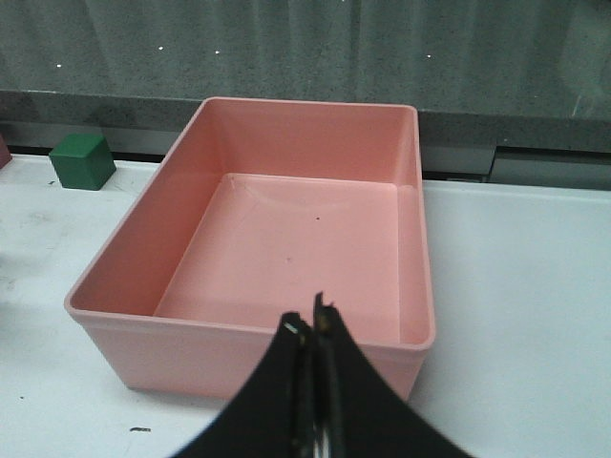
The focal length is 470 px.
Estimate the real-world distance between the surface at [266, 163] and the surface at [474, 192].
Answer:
252 mm.
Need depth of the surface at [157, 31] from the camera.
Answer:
735 mm.
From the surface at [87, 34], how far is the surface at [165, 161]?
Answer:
418 mm.
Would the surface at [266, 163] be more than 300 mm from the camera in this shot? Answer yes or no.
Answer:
Yes.
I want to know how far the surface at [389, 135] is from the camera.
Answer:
535 mm.
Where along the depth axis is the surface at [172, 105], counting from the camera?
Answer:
566 mm.
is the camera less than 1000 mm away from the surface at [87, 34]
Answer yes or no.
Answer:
Yes.
